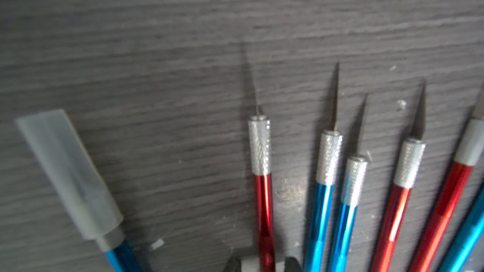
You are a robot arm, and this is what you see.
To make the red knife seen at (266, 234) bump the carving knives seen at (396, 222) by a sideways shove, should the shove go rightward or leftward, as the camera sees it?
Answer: Rightward
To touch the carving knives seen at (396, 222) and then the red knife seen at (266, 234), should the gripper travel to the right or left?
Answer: Left
